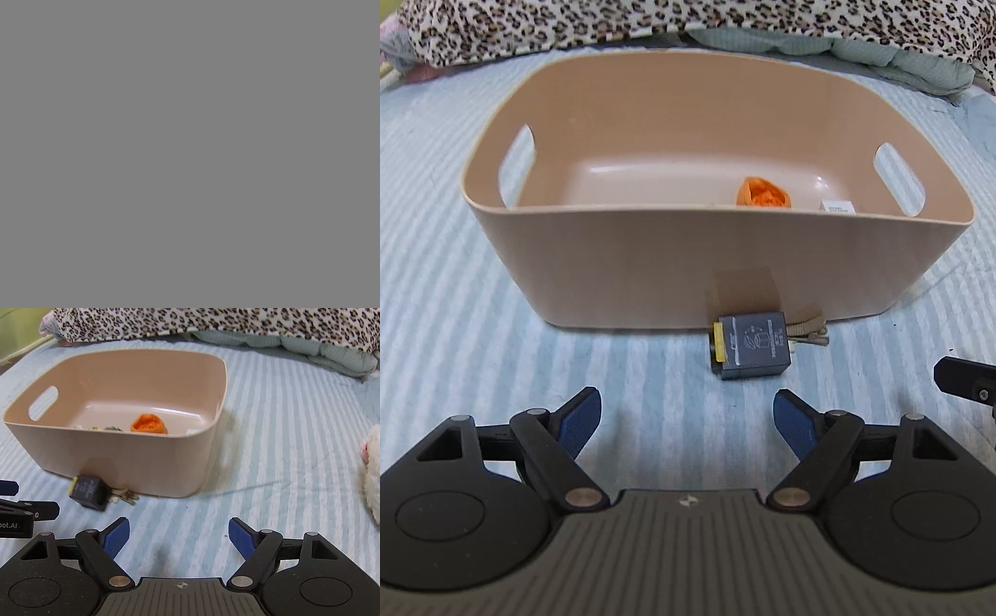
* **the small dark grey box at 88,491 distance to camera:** 21.7 centimeters
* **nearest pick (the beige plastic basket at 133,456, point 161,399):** the beige plastic basket at 133,456
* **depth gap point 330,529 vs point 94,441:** 3.1 centimeters
